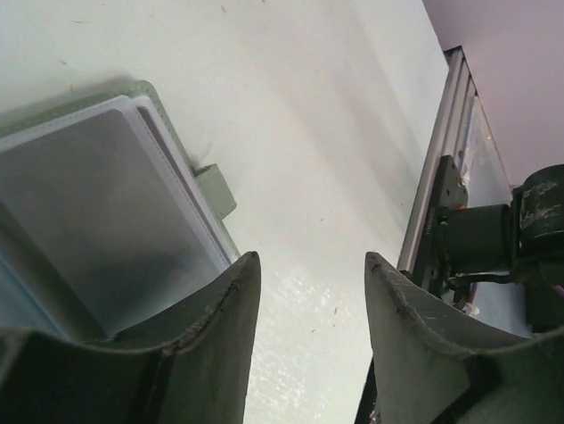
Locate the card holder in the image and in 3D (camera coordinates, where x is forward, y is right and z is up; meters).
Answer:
[217,189], at (0.170, -0.027, 0.010)

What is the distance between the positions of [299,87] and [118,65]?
11.5 centimetres

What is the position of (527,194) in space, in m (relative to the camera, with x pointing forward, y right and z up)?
(0.304, 0.207, 0.015)

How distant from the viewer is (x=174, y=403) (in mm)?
60

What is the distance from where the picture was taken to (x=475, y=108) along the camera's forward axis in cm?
52.7

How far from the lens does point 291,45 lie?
9.41 inches

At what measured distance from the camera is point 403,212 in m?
0.328

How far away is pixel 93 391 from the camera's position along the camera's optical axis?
1.75 inches

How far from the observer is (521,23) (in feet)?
1.537

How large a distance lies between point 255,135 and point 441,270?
0.232m

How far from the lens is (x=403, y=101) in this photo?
1.169 ft

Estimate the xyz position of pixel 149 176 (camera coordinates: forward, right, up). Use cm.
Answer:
(14.5, -4.8, 1.3)

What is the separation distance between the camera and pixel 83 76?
0.146 meters

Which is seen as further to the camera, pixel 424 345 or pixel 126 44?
pixel 126 44

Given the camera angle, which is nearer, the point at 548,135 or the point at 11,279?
the point at 11,279

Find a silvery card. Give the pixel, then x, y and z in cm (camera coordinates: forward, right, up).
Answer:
[87,221], at (13.0, -6.3, -0.3)

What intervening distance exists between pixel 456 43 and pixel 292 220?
0.456m

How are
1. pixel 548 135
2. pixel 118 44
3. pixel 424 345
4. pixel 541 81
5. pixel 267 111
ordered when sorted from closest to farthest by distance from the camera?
pixel 424 345 < pixel 118 44 < pixel 267 111 < pixel 541 81 < pixel 548 135
